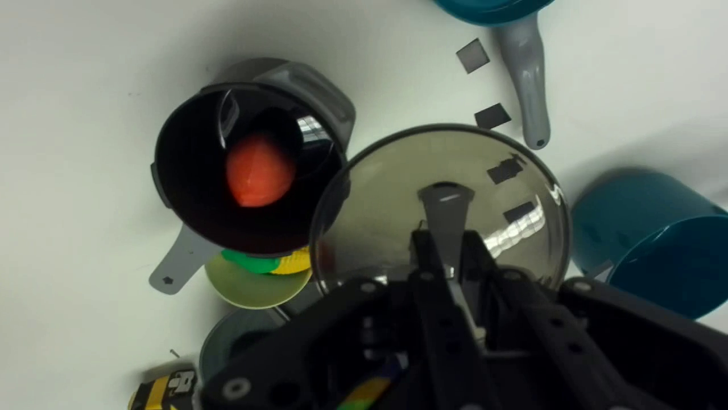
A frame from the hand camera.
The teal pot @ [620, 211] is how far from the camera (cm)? 33.2
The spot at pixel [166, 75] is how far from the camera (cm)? 29.7
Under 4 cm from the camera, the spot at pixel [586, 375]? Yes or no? no
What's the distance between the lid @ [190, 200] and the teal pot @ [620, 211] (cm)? 32.3
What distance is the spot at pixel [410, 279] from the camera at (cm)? 12.7
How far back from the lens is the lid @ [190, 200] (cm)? 27.4
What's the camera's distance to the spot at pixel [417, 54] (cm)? 30.1
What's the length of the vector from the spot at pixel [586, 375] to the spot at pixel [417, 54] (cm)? 26.4
